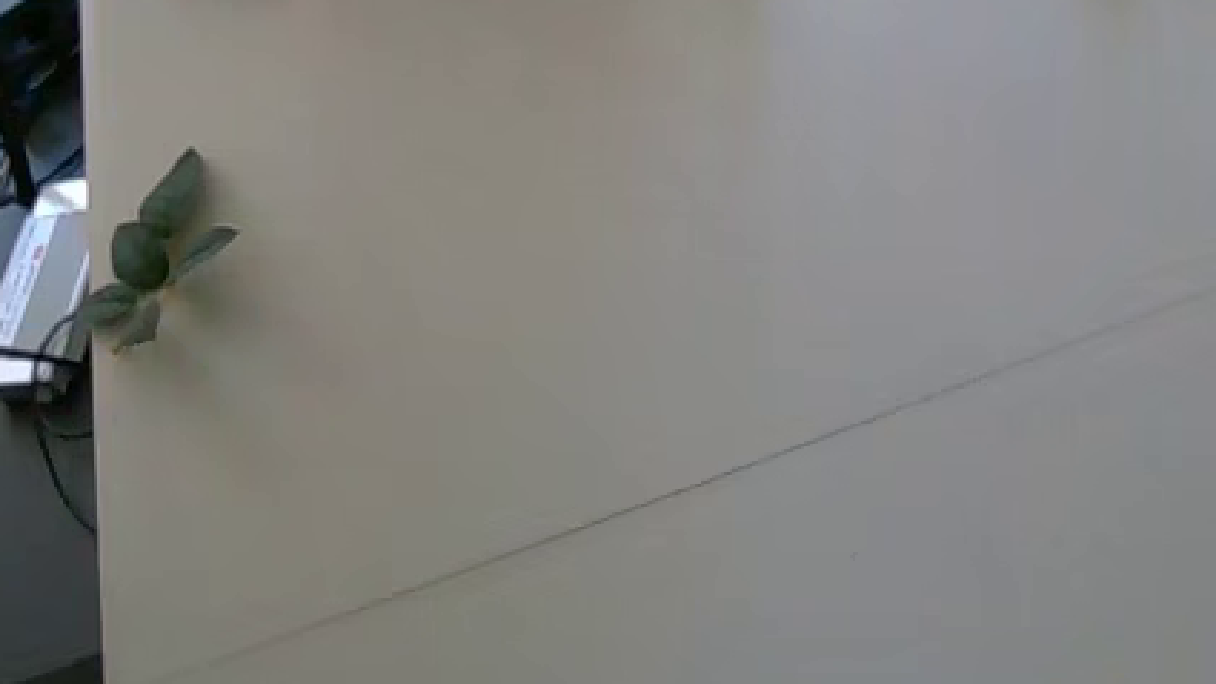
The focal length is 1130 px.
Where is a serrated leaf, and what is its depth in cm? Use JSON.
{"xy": [184, 184], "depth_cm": 64.3}
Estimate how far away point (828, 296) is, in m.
0.51
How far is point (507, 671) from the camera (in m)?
0.45
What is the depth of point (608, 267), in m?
0.55
